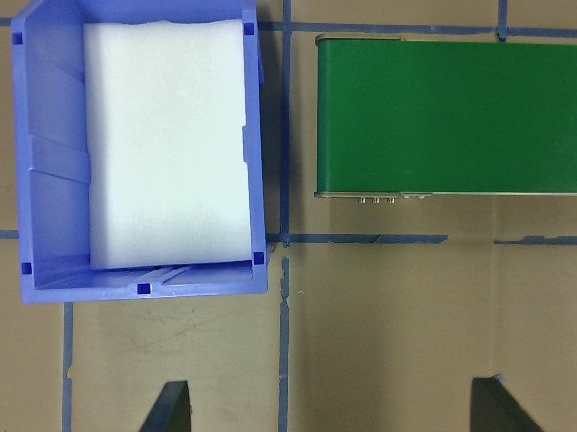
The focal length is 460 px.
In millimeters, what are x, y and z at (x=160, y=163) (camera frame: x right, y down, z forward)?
(-132, -53, 473)

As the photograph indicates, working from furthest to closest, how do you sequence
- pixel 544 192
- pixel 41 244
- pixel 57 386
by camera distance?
pixel 57 386 → pixel 544 192 → pixel 41 244

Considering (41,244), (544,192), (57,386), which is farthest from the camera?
(57,386)

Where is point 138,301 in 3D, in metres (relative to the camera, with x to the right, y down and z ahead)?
(-0.167, 0.095, 0.509)

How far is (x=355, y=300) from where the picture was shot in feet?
1.668

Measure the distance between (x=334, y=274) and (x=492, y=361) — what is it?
20.1 cm

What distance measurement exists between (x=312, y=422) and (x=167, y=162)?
325 millimetres

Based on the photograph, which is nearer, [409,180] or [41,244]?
[41,244]

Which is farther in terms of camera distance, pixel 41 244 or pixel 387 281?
pixel 387 281

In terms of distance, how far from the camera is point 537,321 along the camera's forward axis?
507 millimetres

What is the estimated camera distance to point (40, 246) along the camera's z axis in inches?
15.14

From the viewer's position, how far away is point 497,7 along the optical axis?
0.513 meters

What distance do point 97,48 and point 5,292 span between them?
28.6cm

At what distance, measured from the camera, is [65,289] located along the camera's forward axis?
1.217 feet

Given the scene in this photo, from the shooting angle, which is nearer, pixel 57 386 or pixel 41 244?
pixel 41 244

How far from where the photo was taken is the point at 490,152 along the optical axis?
1.430ft

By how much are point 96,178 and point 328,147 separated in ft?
0.782

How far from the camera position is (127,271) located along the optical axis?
0.468 m

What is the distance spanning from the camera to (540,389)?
506mm

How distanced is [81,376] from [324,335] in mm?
274

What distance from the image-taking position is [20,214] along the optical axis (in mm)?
374

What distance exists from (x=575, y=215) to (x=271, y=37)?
1.290 feet

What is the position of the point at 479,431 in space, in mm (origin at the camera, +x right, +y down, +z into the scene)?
(56, 64, 133)
